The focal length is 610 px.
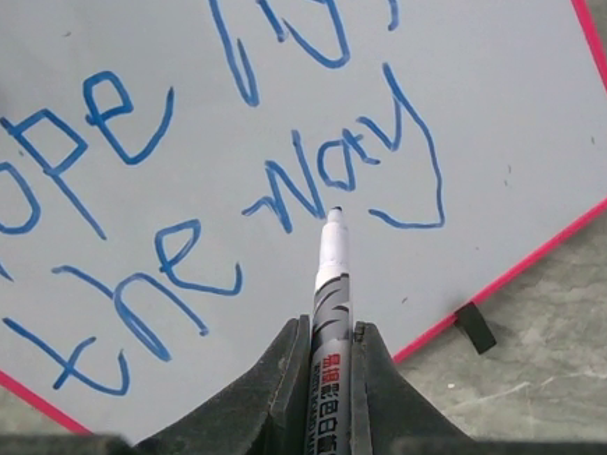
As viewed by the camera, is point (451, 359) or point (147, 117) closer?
point (147, 117)

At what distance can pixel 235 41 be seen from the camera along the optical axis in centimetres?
27.3

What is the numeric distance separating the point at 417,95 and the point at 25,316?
0.714 feet

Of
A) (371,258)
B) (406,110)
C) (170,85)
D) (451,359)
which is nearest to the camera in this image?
(170,85)

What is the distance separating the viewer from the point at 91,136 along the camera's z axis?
0.277m

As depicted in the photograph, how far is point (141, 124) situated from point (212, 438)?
224 millimetres

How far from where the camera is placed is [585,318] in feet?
1.157

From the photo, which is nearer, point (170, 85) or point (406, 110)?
point (170, 85)

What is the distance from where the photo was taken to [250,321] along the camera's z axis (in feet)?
1.058

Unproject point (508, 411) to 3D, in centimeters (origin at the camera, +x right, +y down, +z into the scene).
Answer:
(12.4, 11.0, 35.0)

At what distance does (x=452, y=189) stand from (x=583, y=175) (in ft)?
0.264

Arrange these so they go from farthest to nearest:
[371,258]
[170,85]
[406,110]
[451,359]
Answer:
1. [451,359]
2. [371,258]
3. [406,110]
4. [170,85]

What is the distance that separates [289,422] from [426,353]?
0.315 meters

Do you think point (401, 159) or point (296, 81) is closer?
point (296, 81)

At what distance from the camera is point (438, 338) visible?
15.03 inches

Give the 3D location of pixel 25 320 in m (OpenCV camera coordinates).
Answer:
(-0.132, 0.045, 0.300)

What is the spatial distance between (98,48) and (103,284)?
110mm

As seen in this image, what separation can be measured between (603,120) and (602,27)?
5.32 inches

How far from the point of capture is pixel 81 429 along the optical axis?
31.8cm

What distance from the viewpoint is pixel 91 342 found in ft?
1.013

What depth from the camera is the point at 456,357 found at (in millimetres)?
373

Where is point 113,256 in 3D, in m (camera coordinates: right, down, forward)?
(-0.090, 0.014, 0.299)

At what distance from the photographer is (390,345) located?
1.134 ft
